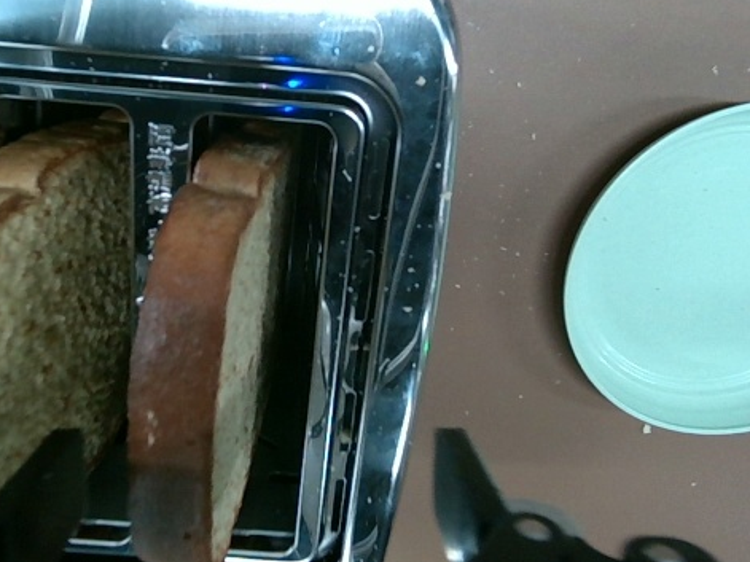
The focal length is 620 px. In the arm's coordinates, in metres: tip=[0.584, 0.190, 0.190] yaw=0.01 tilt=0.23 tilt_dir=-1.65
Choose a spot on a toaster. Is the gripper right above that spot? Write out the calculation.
Toaster: at (398, 140)
Where the gripper would land: (262, 432)
Gap right in the picture ~ 0.036 m
Gap up in the picture ~ 0.079 m
Picture right, in the arm's axes = (cos(yaw), sin(yaw)) = (cos(0.01), sin(0.01)) = (1.000, 0.010)
Picture up, in the arm's axes = (-sin(yaw), cos(yaw)) = (-0.010, 1.000)
Move = gap right * picture right + gap up * picture up = 0.036 * (1.000, 0.010) + 0.079 * (-0.010, 1.000) = (0.035, 0.079) m
New position = tip + move = (0.584, 0.190) + (0.035, 0.079) = (0.619, 0.269) m
Distance to move = sqrt(0.035**2 + 0.079**2) = 0.086 m
Lined up (within 0.02 m)? 0.086 >= 0.02, so no
